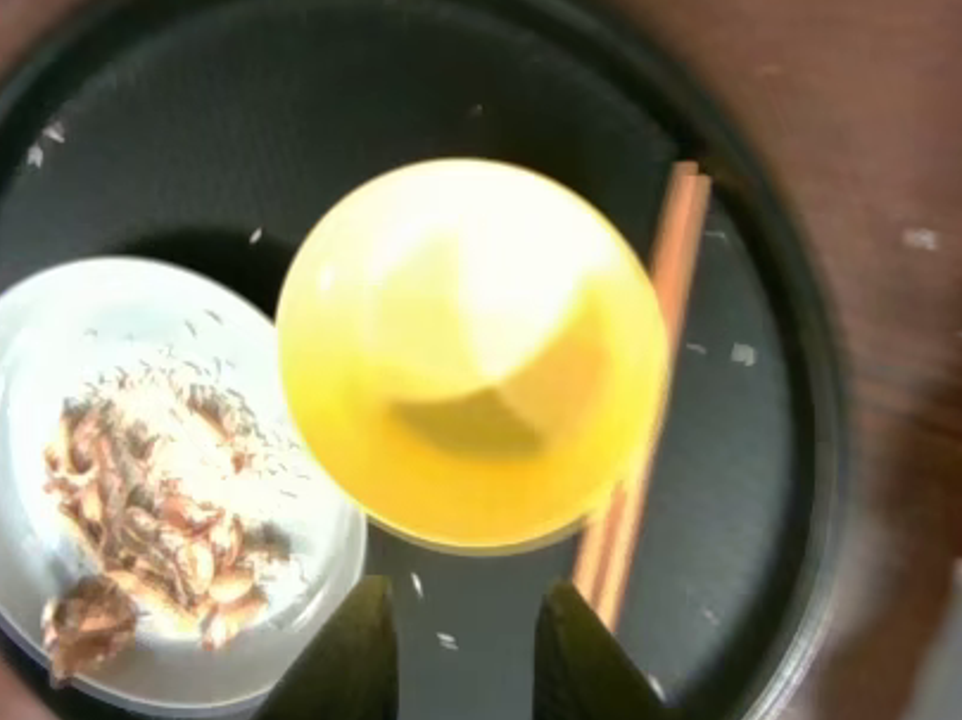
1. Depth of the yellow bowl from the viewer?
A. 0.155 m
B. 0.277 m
B
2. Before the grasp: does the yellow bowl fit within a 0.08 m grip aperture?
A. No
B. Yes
A
